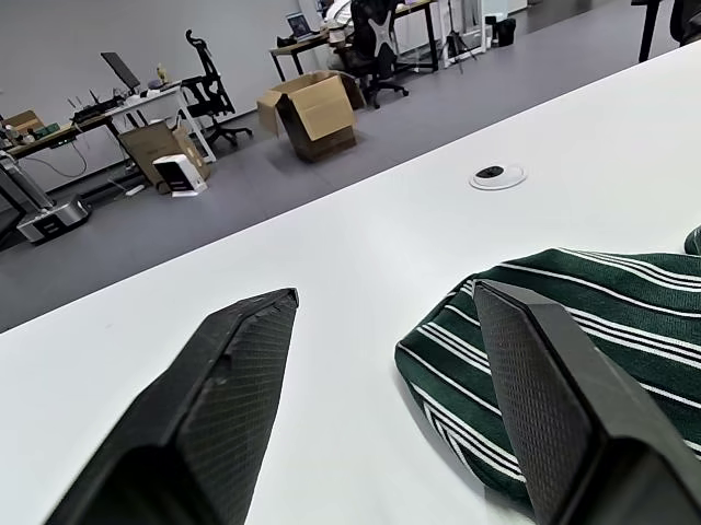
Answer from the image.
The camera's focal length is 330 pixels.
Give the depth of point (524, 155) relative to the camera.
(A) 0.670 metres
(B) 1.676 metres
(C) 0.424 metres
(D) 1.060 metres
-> C
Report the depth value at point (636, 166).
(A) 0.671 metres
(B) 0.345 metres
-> B
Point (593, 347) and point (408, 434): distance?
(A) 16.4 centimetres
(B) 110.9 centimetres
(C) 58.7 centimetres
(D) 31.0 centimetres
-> A
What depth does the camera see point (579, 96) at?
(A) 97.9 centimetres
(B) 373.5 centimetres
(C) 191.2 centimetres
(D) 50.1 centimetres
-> D
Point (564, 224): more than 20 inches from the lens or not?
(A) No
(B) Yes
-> A
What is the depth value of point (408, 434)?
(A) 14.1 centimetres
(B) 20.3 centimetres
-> B
